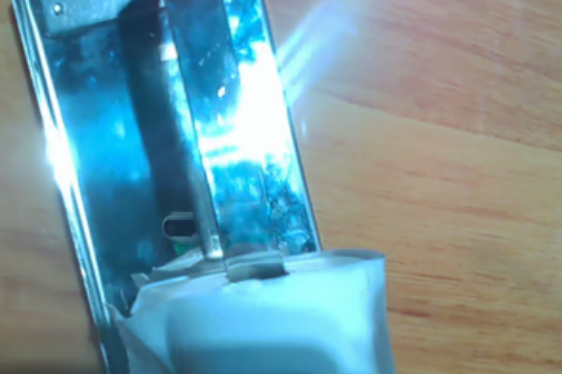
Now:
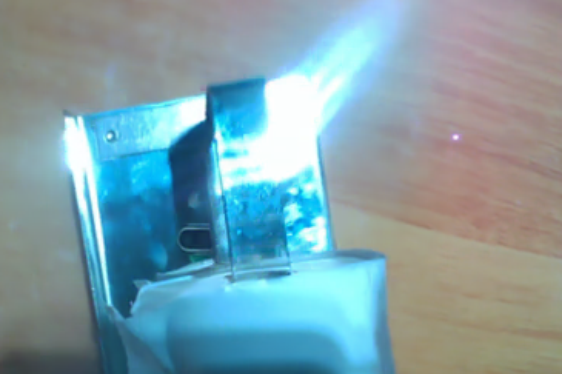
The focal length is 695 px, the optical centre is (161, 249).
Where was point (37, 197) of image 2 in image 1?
out of view
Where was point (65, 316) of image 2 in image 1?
[13, 189]
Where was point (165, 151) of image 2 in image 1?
[114, 21]
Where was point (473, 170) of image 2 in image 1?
[415, 51]
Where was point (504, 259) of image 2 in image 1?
[445, 138]
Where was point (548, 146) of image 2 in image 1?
[489, 29]
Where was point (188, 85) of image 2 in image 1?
out of view
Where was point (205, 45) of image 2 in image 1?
out of view
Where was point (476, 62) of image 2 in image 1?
out of view
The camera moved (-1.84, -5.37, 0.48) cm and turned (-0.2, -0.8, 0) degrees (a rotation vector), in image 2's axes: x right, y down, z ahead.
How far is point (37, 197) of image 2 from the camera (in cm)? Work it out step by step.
In image 1: out of view, so can't triangulate
Depth by eye ≈ 28.7 cm
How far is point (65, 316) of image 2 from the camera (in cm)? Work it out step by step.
In image 1: (13, 189)
Lens distortion: small
With the camera's turn undone = (13, 189) rotated by (0.2, 0.8, 0) degrees = (23, 187)
Parallax in y = 187 − 316 = -129 px
Pixels from centre = 187 − 249 = -62 px
Depth = (focal length × move down − pixels from centre × move ahead) / parallax = (695 × (-5.37) − (-62) × 0.48) / (-129) = (-3732.15 − (-29.76)) / (-129) = -3702.39 / (-129) = 28.7 cm
